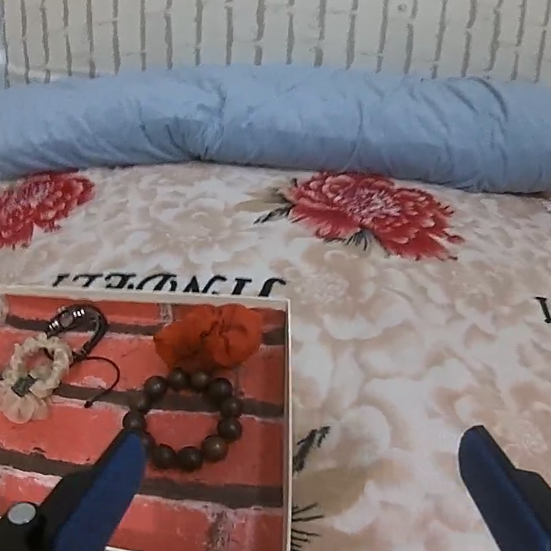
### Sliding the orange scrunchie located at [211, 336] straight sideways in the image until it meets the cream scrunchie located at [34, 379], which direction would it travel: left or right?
Left

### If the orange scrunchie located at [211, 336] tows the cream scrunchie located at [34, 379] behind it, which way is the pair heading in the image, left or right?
Right

